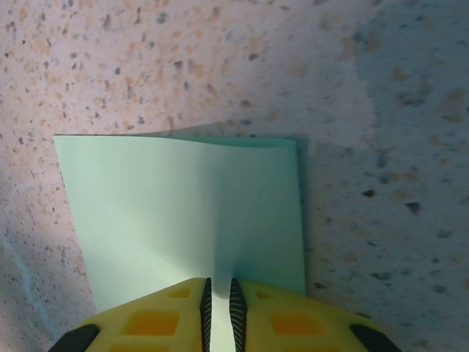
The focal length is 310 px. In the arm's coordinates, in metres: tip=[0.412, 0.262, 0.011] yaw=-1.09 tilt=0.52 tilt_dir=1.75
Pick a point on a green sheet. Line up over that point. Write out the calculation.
Green sheet: pixel (178, 207)
Going straight down, the gripper lands at: (225, 289)
Error right in the picture ≈ -0.016 m
Error up in the picture ≈ 0.024 m
Picture right, in the arm's axes = (cos(yaw), sin(yaw)) = (cos(-1.09), sin(-1.09)) = (0.462, -0.887)
Picture up, in the arm's axes = (-sin(yaw), cos(yaw)) = (0.887, 0.462)
Move = error right × picture right + error up × picture up = -0.016 × (0.462, -0.887) + 0.024 × (0.887, 0.462) = (0.014, 0.025) m
Goal = tip + move = (0.412, 0.262) + (0.014, 0.025) = (0.426, 0.287) m
Length of the move = √(0.014² + 0.025²) = 0.029 m
Lined up already (within 0.02 m)? 0.029 ≥ 0.02, so no
